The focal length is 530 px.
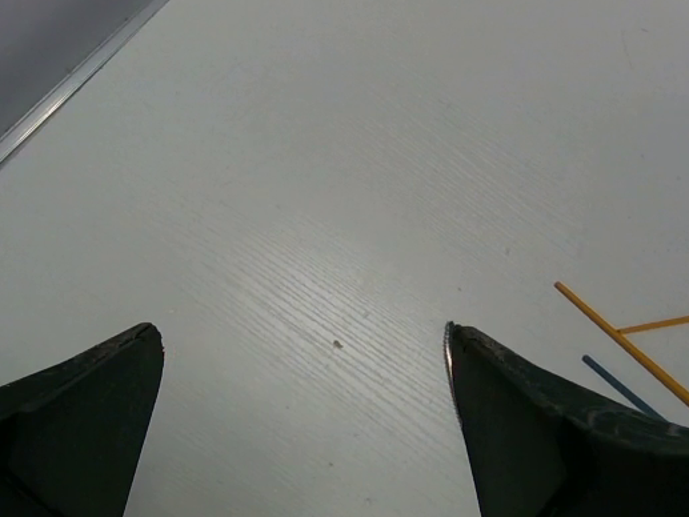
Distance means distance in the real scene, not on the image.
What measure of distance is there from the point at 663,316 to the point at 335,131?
30.1 cm

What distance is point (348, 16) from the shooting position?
430mm

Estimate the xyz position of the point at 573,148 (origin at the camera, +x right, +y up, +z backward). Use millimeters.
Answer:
(191, 92, -447)

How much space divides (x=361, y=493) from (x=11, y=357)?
0.784 ft

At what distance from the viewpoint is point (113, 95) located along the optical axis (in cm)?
37.0

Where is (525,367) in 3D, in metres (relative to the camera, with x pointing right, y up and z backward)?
(0.037, -0.023, -0.109)

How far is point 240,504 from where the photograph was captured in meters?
0.320

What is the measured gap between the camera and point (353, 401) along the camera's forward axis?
13.86 inches

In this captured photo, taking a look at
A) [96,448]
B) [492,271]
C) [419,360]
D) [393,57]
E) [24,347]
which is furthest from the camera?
[393,57]

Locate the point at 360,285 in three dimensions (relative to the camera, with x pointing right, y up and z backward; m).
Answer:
(0.011, -0.020, -0.374)

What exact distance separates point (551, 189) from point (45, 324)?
0.385 m

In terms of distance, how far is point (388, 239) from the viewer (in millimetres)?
388

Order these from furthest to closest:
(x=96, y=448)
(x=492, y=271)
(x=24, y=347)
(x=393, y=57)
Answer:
(x=393, y=57)
(x=492, y=271)
(x=24, y=347)
(x=96, y=448)

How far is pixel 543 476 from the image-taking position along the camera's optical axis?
8.6 cm

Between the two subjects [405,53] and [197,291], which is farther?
[405,53]

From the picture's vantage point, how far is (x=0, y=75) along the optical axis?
355 millimetres

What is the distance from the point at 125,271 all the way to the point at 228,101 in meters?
0.145

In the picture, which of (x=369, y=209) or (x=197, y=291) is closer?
(x=197, y=291)

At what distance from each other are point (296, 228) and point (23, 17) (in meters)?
0.234

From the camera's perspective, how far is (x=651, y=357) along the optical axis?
0.414m

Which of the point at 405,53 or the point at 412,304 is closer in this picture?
the point at 412,304

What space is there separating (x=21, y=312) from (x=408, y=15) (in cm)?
37.1

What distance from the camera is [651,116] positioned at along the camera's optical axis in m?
0.475
